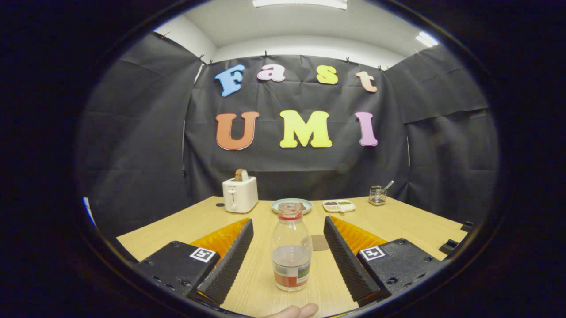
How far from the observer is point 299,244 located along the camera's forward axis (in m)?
0.144

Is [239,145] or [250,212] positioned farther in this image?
[239,145]

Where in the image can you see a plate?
(275, 206)

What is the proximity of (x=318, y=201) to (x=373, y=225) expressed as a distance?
17.07 inches

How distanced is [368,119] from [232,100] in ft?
3.382

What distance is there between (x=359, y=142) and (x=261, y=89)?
0.834 metres

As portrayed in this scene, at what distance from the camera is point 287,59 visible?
0.946 metres

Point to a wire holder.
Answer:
(377, 195)

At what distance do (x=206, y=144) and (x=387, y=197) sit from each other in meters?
1.311

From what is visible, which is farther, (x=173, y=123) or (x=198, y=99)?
(x=198, y=99)

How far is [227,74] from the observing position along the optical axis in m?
0.925

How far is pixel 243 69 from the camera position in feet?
3.065

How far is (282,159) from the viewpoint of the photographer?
904 mm

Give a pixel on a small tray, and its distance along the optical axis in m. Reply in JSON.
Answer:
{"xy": [338, 205], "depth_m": 0.663}

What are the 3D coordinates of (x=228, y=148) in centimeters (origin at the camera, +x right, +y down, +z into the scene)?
(-39.3, -9.9, 90.2)

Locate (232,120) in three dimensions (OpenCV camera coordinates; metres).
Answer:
(-0.385, -0.328, 0.913)

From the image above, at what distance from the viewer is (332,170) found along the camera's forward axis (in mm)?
892

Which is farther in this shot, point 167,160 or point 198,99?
point 198,99

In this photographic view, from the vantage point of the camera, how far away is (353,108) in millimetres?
916

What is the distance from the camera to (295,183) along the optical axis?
895mm

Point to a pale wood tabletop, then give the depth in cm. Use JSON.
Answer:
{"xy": [185, 223], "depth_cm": 39.7}
